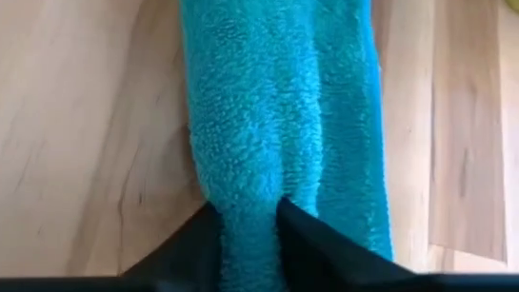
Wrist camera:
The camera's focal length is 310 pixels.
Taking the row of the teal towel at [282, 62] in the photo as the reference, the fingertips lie below it.
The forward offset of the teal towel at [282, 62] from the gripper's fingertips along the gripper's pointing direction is 1.9 cm.
